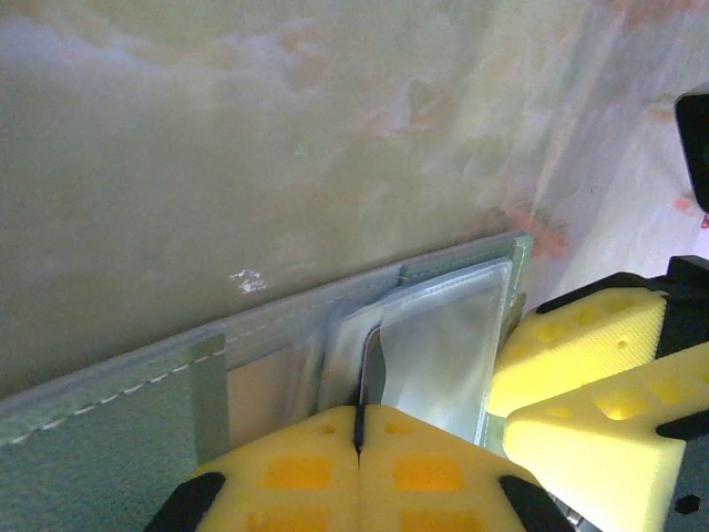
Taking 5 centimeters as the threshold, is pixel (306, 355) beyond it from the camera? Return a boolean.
True

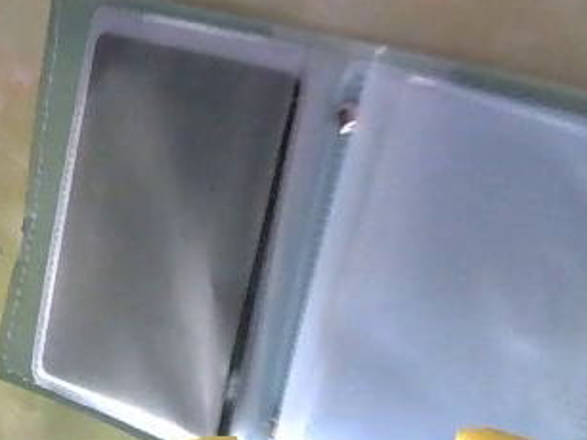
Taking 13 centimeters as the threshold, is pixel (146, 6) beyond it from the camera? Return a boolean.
True

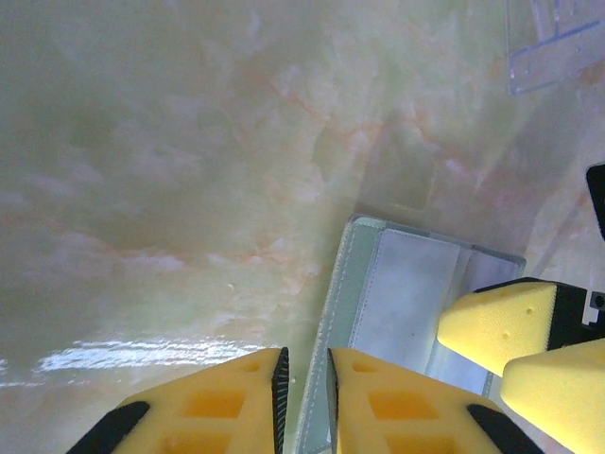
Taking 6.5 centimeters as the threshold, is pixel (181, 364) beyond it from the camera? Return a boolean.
True

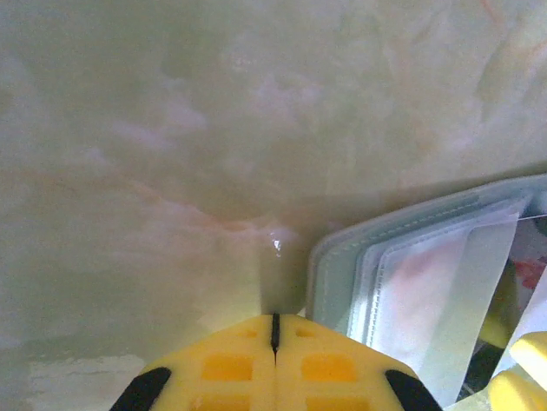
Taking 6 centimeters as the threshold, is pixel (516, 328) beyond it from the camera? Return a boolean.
True

